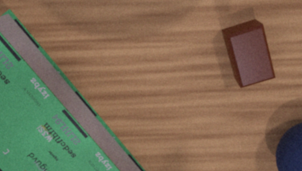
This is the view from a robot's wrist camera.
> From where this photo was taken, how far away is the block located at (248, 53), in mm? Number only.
175
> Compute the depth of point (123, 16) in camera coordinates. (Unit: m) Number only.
0.190
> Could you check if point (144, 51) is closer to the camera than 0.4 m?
yes
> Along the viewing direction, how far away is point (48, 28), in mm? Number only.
193
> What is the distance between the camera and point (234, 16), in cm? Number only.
18.8
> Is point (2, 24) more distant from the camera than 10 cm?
yes
